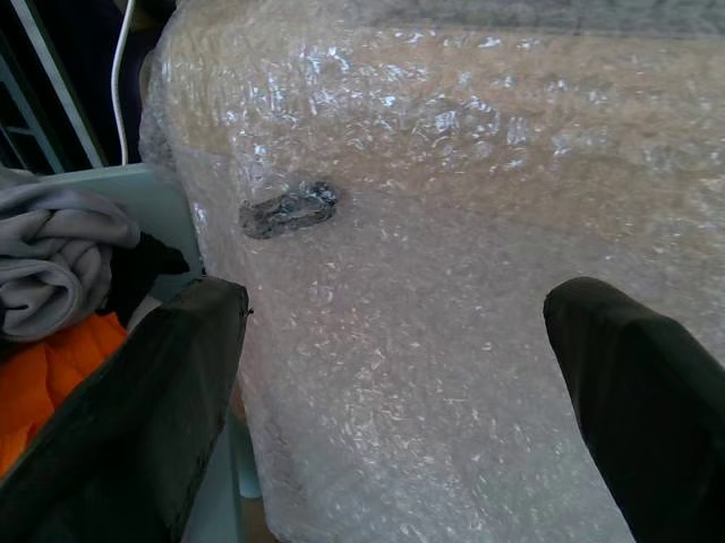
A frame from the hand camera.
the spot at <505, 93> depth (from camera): 5.4 inches
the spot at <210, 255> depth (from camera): 9.9 inches
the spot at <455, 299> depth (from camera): 6.9 inches
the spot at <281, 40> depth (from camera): 6.7 inches
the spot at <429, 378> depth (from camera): 7.9 inches
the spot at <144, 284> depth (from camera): 15.1 inches
